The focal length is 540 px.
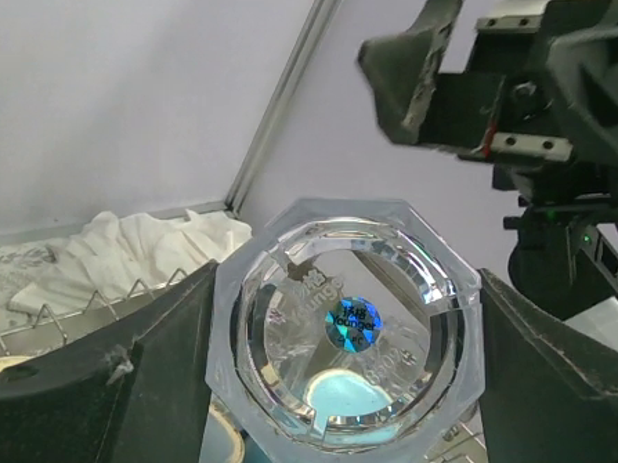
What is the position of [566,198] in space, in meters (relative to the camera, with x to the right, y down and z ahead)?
(0.178, -0.023, 0.357)

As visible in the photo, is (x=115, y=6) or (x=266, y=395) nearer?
(x=266, y=395)

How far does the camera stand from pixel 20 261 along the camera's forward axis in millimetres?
819

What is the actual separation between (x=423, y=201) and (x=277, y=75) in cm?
36.4

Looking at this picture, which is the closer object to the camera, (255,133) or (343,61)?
(343,61)

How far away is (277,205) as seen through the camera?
1.103 m

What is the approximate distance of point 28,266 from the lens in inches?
32.11

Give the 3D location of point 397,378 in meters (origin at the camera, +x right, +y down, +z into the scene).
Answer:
(0.020, 0.032, 0.118)

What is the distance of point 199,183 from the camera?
3.508ft

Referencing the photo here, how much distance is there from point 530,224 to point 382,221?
272mm

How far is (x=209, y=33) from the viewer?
2.724 ft

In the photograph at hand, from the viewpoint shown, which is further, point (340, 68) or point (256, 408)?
point (340, 68)

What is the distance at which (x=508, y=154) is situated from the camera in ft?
0.935

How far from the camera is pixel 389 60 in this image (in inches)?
10.15

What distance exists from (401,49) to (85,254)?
68.1 cm

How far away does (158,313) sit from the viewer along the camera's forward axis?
110mm

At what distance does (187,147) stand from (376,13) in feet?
1.327
